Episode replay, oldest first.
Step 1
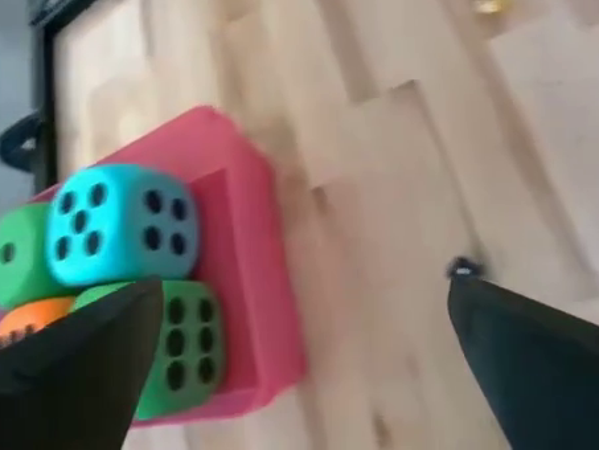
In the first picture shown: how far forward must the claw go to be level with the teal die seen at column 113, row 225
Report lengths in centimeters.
15.8 cm.
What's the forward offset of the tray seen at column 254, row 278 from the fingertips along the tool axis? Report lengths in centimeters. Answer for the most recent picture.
11.7 cm.
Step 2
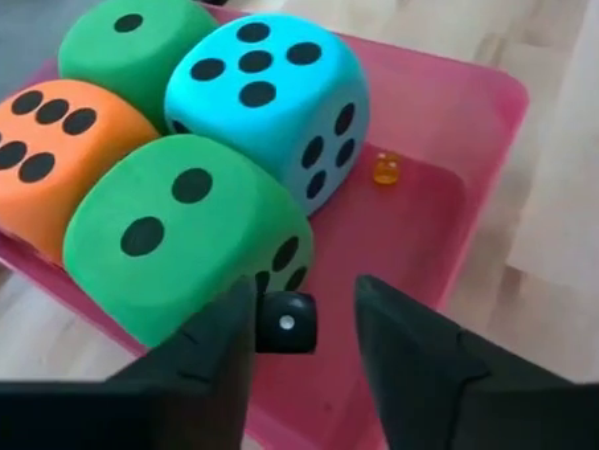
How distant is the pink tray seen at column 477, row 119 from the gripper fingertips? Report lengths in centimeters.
15.4 cm.
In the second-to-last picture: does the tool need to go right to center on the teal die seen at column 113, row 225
No.
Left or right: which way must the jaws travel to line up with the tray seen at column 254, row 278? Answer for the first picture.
Left.
